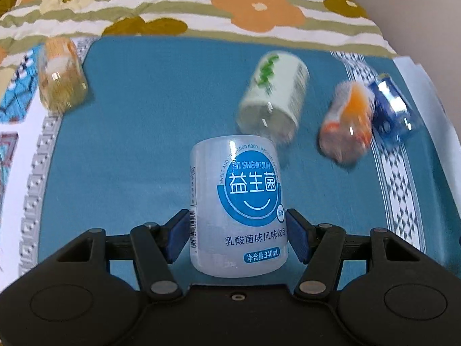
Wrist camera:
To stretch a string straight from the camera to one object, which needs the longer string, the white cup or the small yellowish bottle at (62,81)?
the small yellowish bottle

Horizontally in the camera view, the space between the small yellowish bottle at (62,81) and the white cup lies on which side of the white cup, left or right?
left

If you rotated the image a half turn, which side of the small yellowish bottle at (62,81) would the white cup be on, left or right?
left

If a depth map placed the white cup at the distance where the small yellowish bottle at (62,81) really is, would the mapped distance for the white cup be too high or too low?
too high

